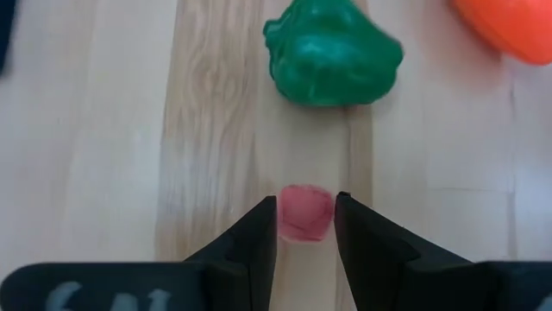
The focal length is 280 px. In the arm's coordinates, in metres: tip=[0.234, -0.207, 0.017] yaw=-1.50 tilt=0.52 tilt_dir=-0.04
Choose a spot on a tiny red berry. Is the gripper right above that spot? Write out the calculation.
Tiny red berry: at (304, 212)
Where the gripper would land: (298, 207)
Gap right in the image ≈ 0.003 m
Gap up in the image ≈ -0.002 m
Image right, in the arm's axes = (cos(yaw), sin(yaw)) = (cos(-1.50), sin(-1.50)) = (0.071, -0.997)
Image up, in the arm's axes = (-sin(yaw), cos(yaw)) = (0.997, 0.071)
Move = gap right * image right + gap up * image up = 0.003 * (0.071, -0.997) + (-0.002) * (0.997, 0.071) = (-0.002, -0.003) m
New position = tip + move = (0.234, -0.207) + (-0.002, -0.003) = (0.232, -0.210) m
Length of the move = sqrt((-0.002)^2 + (-0.003)^2) = 0.004 m
Lined up (within 0.02 m)? 0.004 < 0.02, so yes
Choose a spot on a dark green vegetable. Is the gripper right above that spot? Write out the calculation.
Dark green vegetable: at (332, 53)
Where the gripper would land: (298, 207)
Gap right in the image ≈ 0.010 m
Gap up in the image ≈ 0.056 m
Image right, in the arm's axes = (cos(yaw), sin(yaw)) = (cos(-1.50), sin(-1.50)) = (0.071, -0.997)
Image up, in the arm's axes = (-sin(yaw), cos(yaw)) = (0.997, 0.071)
Move = gap right * image right + gap up * image up = 0.010 * (0.071, -0.997) + 0.056 * (0.997, 0.071) = (0.057, -0.006) m
New position = tip + move = (0.234, -0.207) + (0.057, -0.006) = (0.291, -0.213) m
Length of the move = sqrt(0.057^2 + (-0.006)^2) = 0.057 m
Lined up (within 0.02 m)? 0.057 >= 0.02, so no
